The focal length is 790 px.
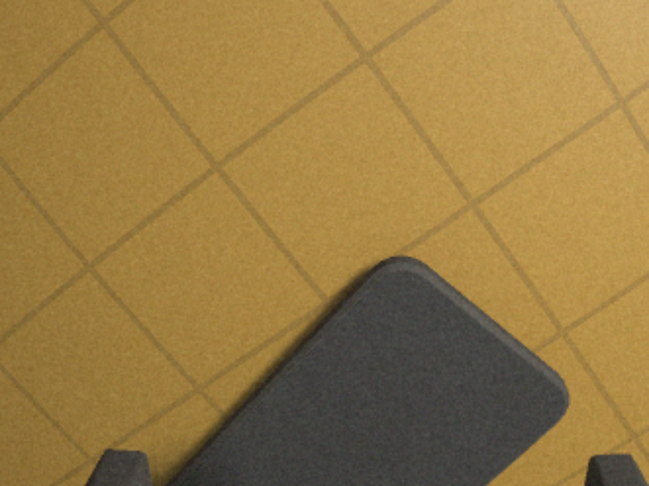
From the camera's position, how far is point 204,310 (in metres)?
0.23

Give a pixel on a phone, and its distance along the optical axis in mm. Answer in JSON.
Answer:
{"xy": [348, 457], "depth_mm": 235}

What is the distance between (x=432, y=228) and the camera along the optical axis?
216 millimetres

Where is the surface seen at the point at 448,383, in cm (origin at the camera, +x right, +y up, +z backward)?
(3.6, -4.1, -22.4)

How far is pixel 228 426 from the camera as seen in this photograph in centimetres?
23.4

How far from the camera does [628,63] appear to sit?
19.7cm

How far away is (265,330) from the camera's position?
0.23 meters

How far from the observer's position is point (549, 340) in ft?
0.75

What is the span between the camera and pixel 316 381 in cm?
22.5

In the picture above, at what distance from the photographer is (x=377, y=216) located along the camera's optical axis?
21.6 cm
